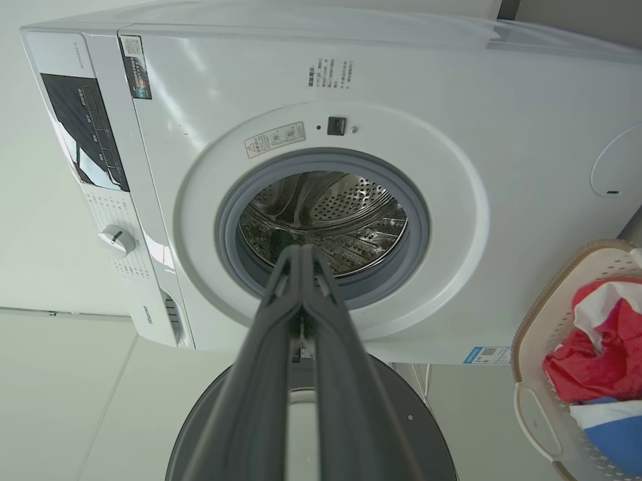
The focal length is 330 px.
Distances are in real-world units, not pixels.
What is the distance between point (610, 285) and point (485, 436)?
65.2 centimetres

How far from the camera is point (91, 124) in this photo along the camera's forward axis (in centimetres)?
40.2

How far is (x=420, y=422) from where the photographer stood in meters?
0.584

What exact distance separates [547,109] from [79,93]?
0.564 m

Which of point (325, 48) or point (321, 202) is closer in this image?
point (325, 48)

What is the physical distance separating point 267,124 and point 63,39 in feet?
0.806

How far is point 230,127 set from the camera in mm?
397

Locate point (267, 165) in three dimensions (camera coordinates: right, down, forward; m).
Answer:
(-0.075, -0.105, 0.455)

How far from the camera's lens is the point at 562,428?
1.643 ft

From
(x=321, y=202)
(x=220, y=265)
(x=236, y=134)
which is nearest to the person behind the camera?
(x=236, y=134)

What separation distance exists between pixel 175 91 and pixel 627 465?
0.695 meters

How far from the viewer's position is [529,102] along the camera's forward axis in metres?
0.392

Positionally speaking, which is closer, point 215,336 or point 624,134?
point 624,134

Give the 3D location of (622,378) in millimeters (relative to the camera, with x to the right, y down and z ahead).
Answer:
(399, 183, 446)

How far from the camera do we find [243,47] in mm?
341

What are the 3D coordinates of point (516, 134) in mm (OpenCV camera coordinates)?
(239, -131, 416)

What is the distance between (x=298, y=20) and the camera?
40.1cm

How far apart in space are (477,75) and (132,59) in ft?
1.258

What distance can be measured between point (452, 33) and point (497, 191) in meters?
0.211

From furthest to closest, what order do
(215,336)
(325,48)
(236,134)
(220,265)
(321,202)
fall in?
1. (321,202)
2. (215,336)
3. (220,265)
4. (236,134)
5. (325,48)

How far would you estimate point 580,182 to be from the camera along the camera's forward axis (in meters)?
0.462

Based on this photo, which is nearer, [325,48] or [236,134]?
[325,48]

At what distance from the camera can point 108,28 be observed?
33.2 cm
